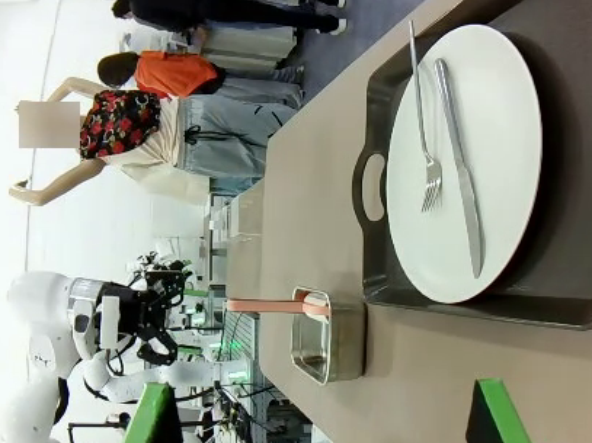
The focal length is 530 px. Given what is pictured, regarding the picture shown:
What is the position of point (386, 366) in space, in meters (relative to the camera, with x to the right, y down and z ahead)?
(0.110, 0.178, 0.623)

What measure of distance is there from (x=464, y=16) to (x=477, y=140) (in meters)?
0.125

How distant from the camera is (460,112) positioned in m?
0.476

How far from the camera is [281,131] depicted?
1.210 m

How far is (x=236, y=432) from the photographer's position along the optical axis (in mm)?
2358

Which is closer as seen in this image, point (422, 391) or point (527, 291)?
point (527, 291)

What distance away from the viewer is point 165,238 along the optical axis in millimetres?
5058

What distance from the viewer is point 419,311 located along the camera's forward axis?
51.6 cm

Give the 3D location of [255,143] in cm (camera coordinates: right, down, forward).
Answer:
(-16.0, -30.6, 203.7)

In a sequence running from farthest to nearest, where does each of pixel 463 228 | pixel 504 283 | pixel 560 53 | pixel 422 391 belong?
pixel 422 391 > pixel 463 228 > pixel 504 283 > pixel 560 53

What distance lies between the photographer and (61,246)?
4779 mm

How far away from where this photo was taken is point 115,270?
493.0 centimetres

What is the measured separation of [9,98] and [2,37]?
2.266 ft

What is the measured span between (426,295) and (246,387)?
1.842 metres

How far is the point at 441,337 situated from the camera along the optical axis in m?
0.510

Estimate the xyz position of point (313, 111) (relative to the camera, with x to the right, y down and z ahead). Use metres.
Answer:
(0.031, -0.210, 0.990)

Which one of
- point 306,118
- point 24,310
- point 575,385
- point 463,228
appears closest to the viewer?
point 575,385

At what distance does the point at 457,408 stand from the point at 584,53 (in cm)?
33.8

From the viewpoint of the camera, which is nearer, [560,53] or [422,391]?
[560,53]

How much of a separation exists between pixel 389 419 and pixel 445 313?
0.204 meters

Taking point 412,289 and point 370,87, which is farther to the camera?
point 370,87

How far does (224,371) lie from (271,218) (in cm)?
126.9

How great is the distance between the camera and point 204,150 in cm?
197.5
